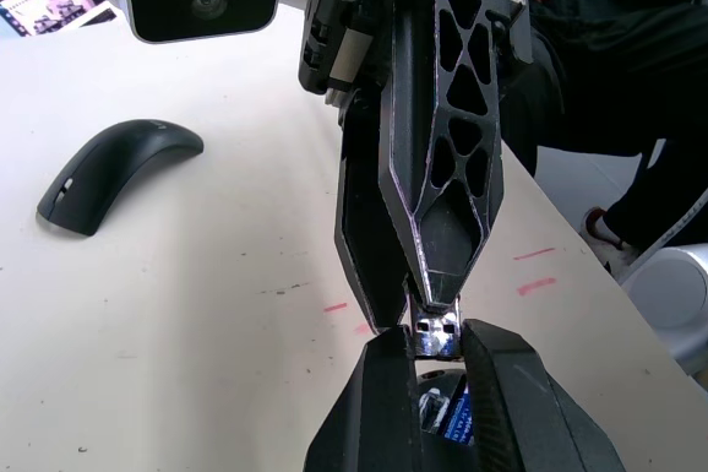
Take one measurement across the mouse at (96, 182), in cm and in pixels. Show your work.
Real span: about 10.0 cm
Endpoints: (47, 220), (175, 123)
Span in the image = sqrt((175 - 47)^2 + (220 - 123)^2) = 161 px
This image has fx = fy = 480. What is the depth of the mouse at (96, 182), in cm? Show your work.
Distance = focal length * real span / span in the image = 480 * 10.0 / 161 = 29.8 cm
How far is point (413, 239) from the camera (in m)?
0.098
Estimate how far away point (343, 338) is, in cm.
22.5
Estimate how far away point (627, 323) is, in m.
0.216
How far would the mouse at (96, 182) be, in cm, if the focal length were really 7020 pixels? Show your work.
Distance = focal length * real span / span in the image = 7020 * 10.0 / 161 = 436.0 cm
